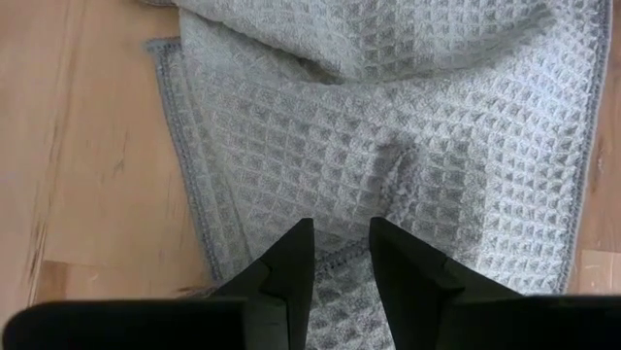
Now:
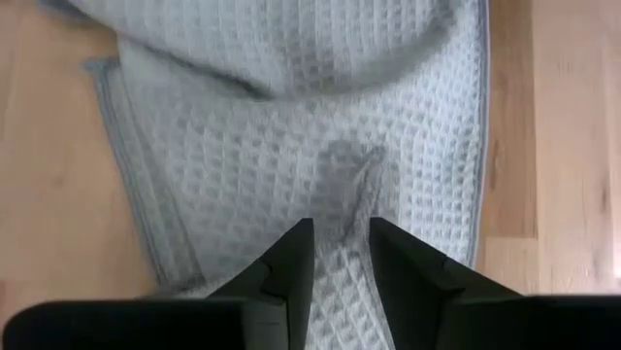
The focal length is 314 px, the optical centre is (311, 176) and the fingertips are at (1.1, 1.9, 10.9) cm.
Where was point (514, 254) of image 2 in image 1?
[619, 275]
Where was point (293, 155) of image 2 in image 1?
[365, 148]
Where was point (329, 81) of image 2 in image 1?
[406, 63]
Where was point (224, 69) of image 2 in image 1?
[292, 47]
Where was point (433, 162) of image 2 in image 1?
[525, 165]
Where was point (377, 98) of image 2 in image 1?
[468, 86]
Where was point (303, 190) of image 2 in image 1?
[371, 187]
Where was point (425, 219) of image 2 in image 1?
[513, 230]
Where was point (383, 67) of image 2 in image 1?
[473, 50]
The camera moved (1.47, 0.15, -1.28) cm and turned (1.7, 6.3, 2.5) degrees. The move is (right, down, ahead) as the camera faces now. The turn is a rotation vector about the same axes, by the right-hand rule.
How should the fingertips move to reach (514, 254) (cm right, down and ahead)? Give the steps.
Same point in image 1: (619, 275)
Lens distortion: small
Without the rotation = (619, 275) rotated by (-1.7, -6.3, -2.5) degrees = (564, 264)
Parallax in x = 564 − 514 = 50 px
Pixels from centre = 564 − 311 = 253 px
Depth = (focal length × move right − pixels from centre × move ahead) ÷ parallax = (314 × 1.47 − 253 × (-1.28)) ÷ 50 = (461.58 − (-323.84)) ÷ 50 = 785.42 ÷ 50 = 15.7 cm
Right of the camera ≈ 10.3 cm
Down from the camera ≈ 3.9 cm
From the fingertips = (right, down, depth) − fingertips = (10.3, 3.9, 15.7) − (1.1, 1.9, 10.9) = (9.2, 2.0, 4.8) cm
Between the fingers? no
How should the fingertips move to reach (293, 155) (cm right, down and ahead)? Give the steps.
Same point in image 1: (365, 148)
Lens distortion: small
Without the rotation = (365, 148) rotated by (-1.7, -6.3, -2.5) degrees = (329, 156)
Parallax in x = 329 − 293 = 36 px
Pixels from centre = 329 − 311 = 18 px
Depth = (focal length × move right − pixels from centre × move ahead) ÷ parallax = (314 × 1.47 − 18 × (-1.28)) ÷ 36 = (461.58 − (-23.04)) ÷ 36 = 484.62 ÷ 36 = 13.5 cm
Right of the camera = (x − centre x) × depth ÷ focal length = (293 − 311) × 13.5 ÷ 314 = -0.8 cm
Down from the camera = (y − centre y) × depth ÷ focal length = (155 − 176) × 13.5 ÷ 314 = -0.9 cm
From the fingertips = (right, down, depth) − fingertips = (-0.8, -0.9, 13.5) − (1.1, 1.9, 10.9) = (-1.9, -2.8, 2.6) cm
Between the fingers? no
